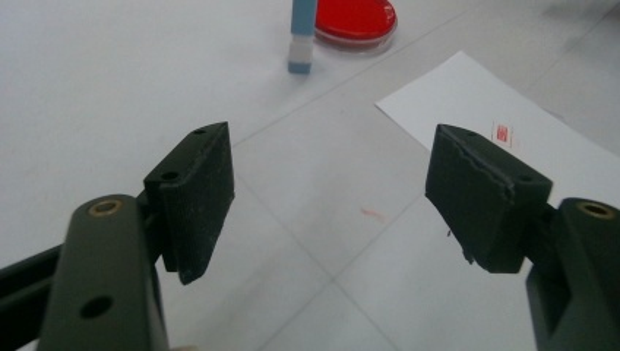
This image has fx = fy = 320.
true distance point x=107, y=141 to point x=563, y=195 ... 11 inches
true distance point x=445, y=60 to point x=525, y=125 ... 3 inches
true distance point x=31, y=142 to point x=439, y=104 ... 10 inches
